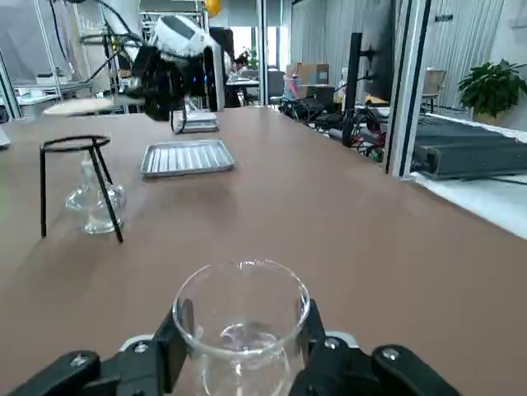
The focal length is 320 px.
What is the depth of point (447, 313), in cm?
29.2
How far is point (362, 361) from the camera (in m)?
0.105
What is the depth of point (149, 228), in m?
0.452
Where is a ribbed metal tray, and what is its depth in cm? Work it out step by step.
Location: (189, 157)
Edges: (142, 161), (229, 154)
Apparent size = √((229 - 142)² + (161 - 154)²) = 87 px
Actual size ≈ 20.1 cm
Distance = focal length · actual size / apparent size = 320 · 20.1 / 87 = 73.9 cm
